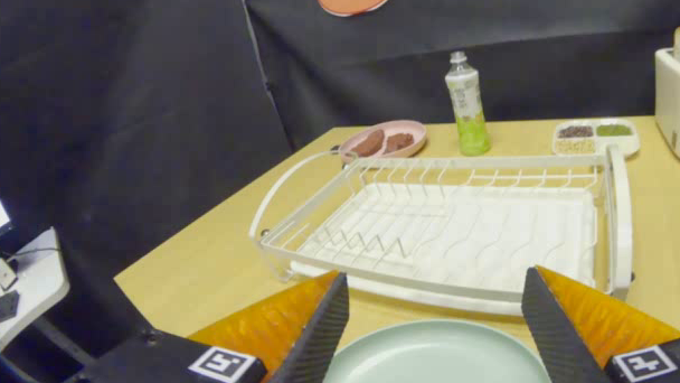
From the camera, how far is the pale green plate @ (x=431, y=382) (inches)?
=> about 10.0 in
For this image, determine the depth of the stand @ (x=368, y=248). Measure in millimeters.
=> about 471 mm
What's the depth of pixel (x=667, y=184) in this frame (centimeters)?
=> about 34.4 cm
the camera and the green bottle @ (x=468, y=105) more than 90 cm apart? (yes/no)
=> no
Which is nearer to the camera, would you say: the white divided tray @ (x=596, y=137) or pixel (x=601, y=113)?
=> the white divided tray @ (x=596, y=137)
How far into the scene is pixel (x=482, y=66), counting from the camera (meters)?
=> about 0.775 m
